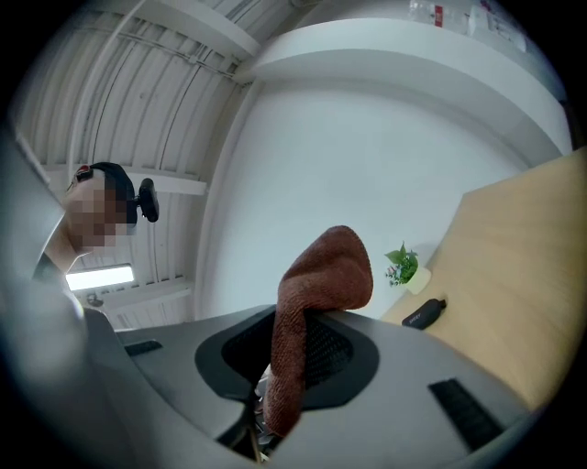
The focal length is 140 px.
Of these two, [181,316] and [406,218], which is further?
[181,316]

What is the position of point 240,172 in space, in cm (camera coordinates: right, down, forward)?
(-51.1, -58.8, 122.4)

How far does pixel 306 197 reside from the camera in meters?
0.905

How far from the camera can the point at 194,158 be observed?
1.271 meters

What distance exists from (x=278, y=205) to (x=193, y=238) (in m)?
1.315

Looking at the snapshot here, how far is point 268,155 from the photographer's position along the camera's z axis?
3.418ft

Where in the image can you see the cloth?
[320,275]

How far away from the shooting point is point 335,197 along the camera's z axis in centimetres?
80.2

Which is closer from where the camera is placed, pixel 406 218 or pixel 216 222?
pixel 406 218

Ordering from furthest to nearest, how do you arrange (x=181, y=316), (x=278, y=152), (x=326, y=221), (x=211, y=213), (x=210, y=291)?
(x=181, y=316) → (x=210, y=291) → (x=211, y=213) → (x=278, y=152) → (x=326, y=221)

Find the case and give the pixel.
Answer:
(425, 312)

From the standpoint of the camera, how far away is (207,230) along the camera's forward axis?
4.836ft

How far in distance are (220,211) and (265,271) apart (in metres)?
0.872

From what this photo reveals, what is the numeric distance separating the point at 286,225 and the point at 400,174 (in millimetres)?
785

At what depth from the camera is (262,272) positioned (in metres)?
1.178

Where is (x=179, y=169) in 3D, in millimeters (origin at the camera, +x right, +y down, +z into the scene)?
(-1279, -711, 1202)

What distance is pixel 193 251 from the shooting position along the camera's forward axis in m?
1.614

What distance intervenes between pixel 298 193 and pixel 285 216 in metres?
0.192

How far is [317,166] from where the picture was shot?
0.840 m
